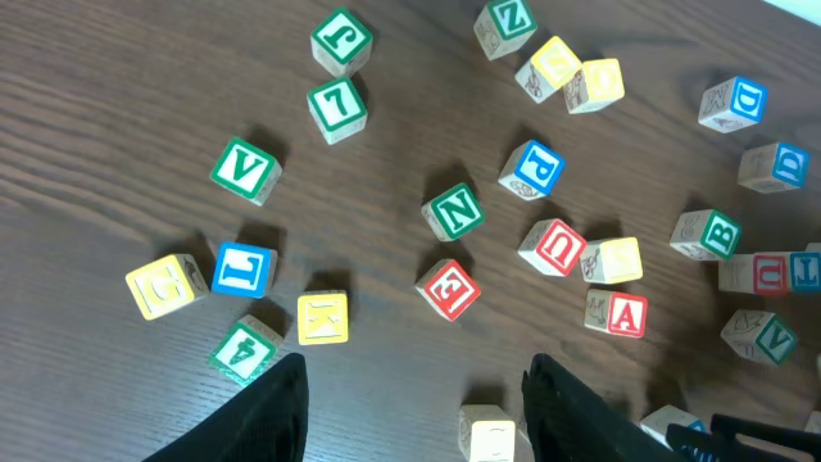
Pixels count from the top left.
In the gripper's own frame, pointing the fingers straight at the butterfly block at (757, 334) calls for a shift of 263 millimetres to the right and 137 millimetres down.
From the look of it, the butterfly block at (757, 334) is 315 millimetres from the camera.
